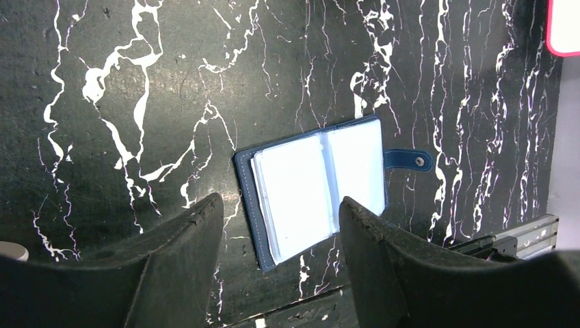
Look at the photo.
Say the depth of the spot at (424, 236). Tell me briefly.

About 0.371 m from the camera.

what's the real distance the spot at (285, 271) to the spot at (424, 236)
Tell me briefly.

Close to 0.206 m.

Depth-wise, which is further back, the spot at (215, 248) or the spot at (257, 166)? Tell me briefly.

The spot at (257, 166), by depth.

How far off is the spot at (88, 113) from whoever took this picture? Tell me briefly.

The spot at (88, 113) sits about 0.176 m away.

